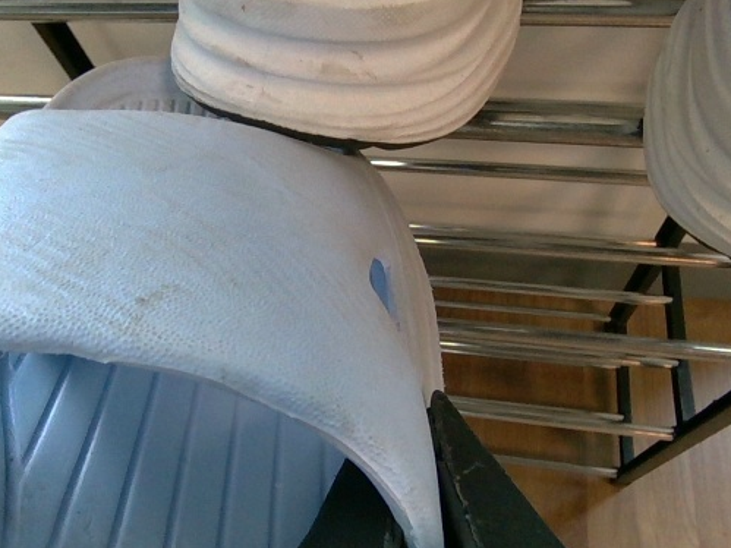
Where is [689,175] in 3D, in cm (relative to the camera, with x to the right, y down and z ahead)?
(8.9, -2.7, 15.9)

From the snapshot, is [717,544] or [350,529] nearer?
[350,529]

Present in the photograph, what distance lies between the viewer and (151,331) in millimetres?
61

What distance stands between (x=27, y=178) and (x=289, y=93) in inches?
2.48

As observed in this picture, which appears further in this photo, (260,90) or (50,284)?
(260,90)

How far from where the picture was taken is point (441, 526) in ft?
0.228

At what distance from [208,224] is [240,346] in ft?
0.071

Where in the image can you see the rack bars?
[541,241]

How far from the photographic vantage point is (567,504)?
0.608m

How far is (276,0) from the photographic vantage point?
11.7cm

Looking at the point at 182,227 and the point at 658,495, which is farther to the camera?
the point at 658,495

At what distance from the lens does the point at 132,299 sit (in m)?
0.063

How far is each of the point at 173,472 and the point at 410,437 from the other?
0.070 metres

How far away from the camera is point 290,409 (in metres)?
0.064

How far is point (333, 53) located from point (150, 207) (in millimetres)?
64

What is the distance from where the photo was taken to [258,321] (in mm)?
68

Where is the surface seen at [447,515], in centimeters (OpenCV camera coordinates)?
(1.0, 3.0, 7.2)

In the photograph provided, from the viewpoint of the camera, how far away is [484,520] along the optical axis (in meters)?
0.067
